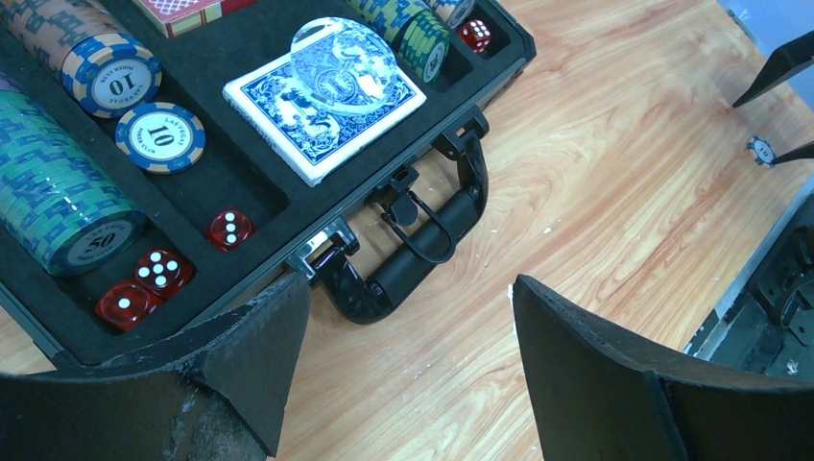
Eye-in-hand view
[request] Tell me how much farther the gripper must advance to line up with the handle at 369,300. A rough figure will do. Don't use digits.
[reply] three centimetres
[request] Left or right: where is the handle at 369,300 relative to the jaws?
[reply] left
